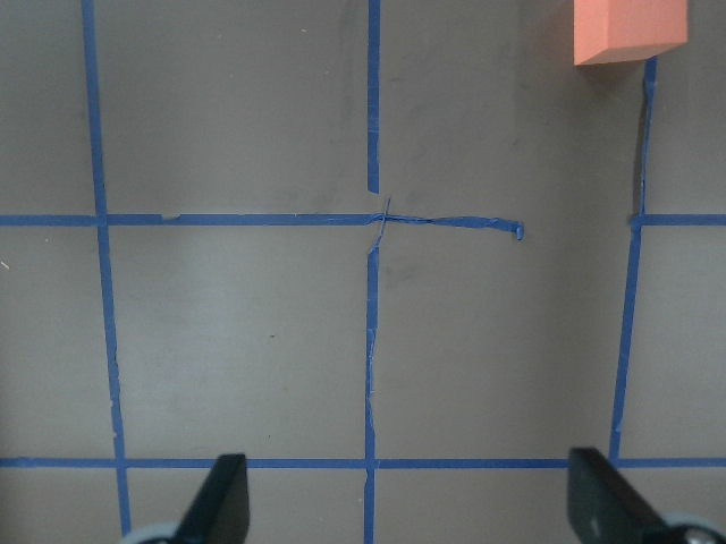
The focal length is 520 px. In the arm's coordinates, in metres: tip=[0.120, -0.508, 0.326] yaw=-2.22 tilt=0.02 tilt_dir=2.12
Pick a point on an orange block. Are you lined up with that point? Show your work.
Orange block: pixel (616, 31)
Spot straight below the gripper: (382, 293)
Offset right in the picture ~ 0.176 m
Offset up in the picture ~ 0.209 m
Picture right, in the arm's axes = (cos(yaw), sin(yaw)) = (cos(-2.22), sin(-2.22)) = (-0.605, -0.797)
Picture up, in the arm's axes = (-sin(yaw), cos(yaw)) = (0.797, -0.605)
Move = offset right * picture right + offset up * picture up = 0.176 * (-0.605, -0.797) + 0.209 * (0.797, -0.605) = (0.060, -0.267) m
New position = tip + move = (0.120, -0.508) + (0.060, -0.267) = (0.180, -0.775) m
Length of the move = sqrt(0.060**2 + (-0.267)**2) = 0.274 m
Lined up (within 0.02 m)? 0.274 >= 0.02, so no
